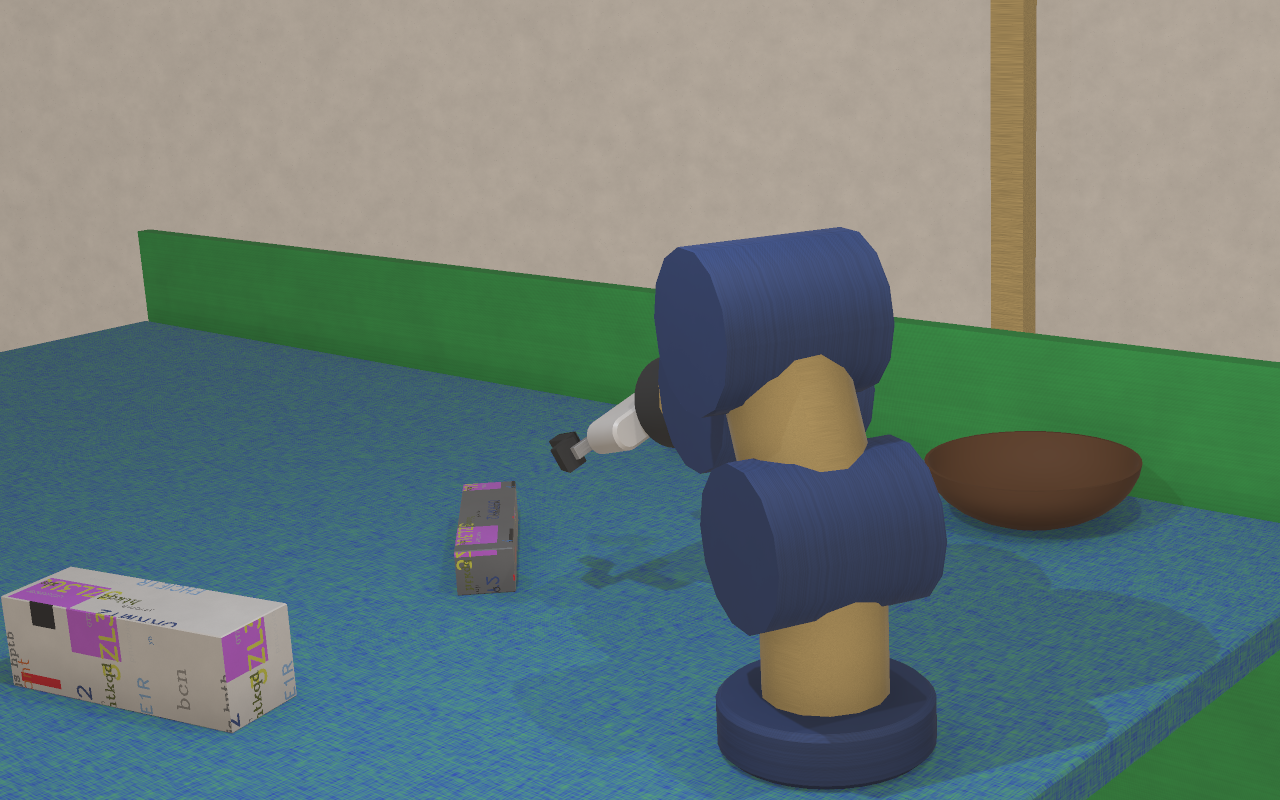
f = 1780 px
Input: Roughly how much farther back than the spot at (147, 662) is the box at pixel (487, 539) (feet)?
Output: 0.7 feet
Input: Roughly how much farther back than the bowl at pixel (1033, 471) is the spot at (1071, 235) (feet)?
Output: 7.2 feet
Input: Roughly how much farther back than the spot at (1077, 482) is the spot at (110, 417) (feet)?
Output: 1.5 feet
